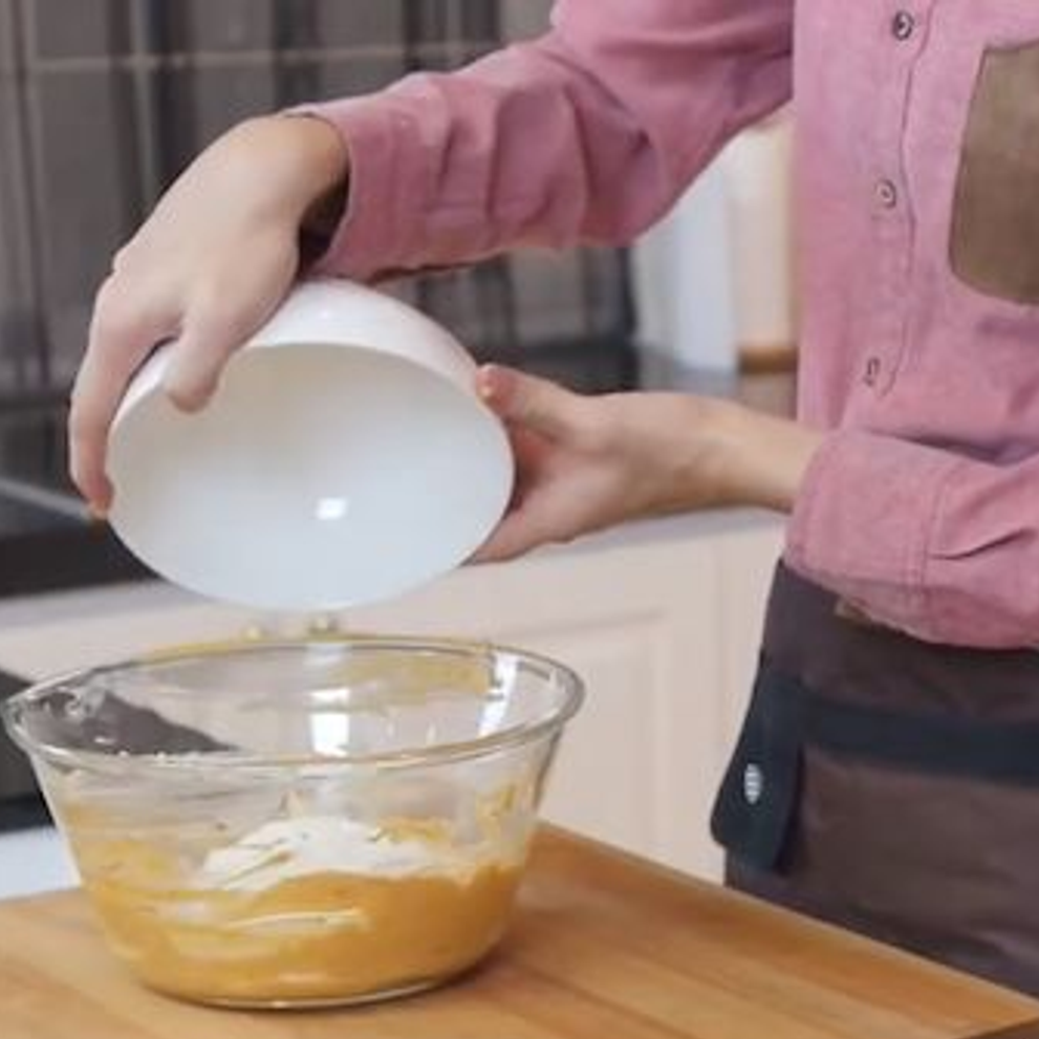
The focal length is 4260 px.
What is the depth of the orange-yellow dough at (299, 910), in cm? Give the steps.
Endpoints: (89, 905), (516, 905)
Actual span ≈ 18.7 cm
Span in pixels = 516 - 89 = 427 px
Depth = focal length · actual span / span in pixels = 4260 · 18.7 / 427 = 186.6 cm
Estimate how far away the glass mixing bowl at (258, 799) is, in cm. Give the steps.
Endpoints: (2, 715), (583, 693)
Actual span ≈ 25.5 cm
Span in pixels = √((583 - 2)² + (715 - 693)²) = 581 px
Depth = focal length · actual span / span in pixels = 4260 · 25.5 / 581 = 187.0 cm
